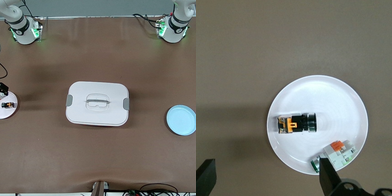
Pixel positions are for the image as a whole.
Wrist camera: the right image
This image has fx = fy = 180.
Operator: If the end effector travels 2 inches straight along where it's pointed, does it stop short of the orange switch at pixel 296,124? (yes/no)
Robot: Yes.
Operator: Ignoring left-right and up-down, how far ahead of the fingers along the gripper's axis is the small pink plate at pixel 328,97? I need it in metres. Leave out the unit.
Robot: 0.173
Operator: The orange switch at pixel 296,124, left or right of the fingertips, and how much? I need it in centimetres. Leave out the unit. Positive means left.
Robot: -4.1
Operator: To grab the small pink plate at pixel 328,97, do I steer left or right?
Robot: right
